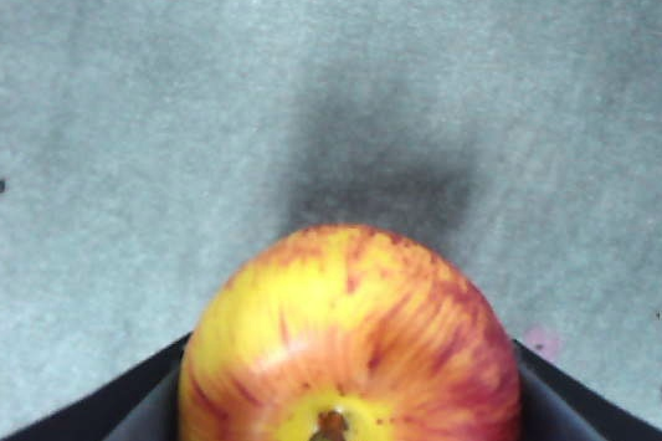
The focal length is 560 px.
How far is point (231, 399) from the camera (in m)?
0.090
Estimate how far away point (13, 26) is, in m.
0.158
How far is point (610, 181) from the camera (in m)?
0.155
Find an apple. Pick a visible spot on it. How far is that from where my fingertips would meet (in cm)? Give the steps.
Where the fingertips would meet: pixel (357, 347), depth ≈ 13.4 cm
Apple: pixel (349, 365), depth ≈ 8.9 cm
Forward = object depth − fingertip depth = 8.9 − 13.4 = -4.5 cm
Right of the fingertips ≈ -0.1 cm
Down from the fingertips ≈ -0.6 cm
Total distance = √(forward² + right² + down²) = √((-4.5)² + (-0.1)² + (-0.6)²) = 4.5 cm
